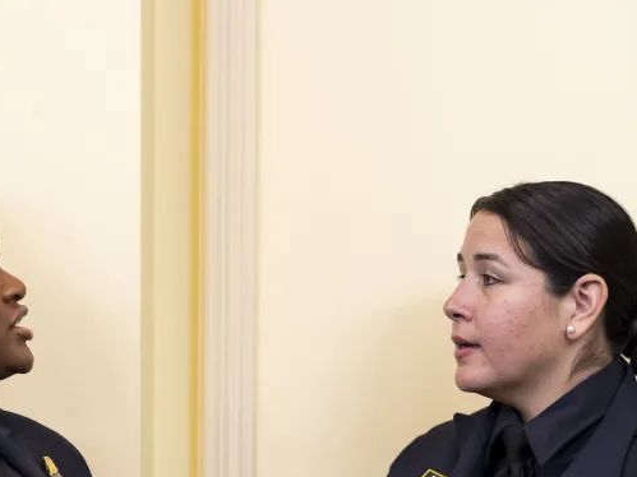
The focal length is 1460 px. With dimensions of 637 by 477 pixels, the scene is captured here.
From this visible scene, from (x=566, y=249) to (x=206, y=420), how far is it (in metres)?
1.03

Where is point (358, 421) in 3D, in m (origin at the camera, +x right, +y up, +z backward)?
(0.08, -0.38, -3.03)

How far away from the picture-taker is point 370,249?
3055 mm

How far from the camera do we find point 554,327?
230cm

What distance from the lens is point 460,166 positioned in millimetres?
3041

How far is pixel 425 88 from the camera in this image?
3068 millimetres

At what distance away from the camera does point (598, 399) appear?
2265mm

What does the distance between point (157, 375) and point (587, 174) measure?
97 cm

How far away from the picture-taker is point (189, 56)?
10.0 feet

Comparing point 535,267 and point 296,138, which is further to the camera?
point 296,138

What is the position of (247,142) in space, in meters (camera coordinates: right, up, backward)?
(-0.15, 0.20, -3.08)

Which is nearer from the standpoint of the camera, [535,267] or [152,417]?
[535,267]

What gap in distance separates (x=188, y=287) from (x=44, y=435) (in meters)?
0.69

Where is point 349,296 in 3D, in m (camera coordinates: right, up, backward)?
(0.06, -0.12, -3.05)

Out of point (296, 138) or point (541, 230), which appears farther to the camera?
point (296, 138)

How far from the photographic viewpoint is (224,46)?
3.11 meters

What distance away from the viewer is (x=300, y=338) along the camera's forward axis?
10.0ft

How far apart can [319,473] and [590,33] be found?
108 cm

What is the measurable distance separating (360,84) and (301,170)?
0.71ft

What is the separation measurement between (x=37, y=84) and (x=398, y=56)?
79 centimetres

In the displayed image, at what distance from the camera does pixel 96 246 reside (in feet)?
8.67
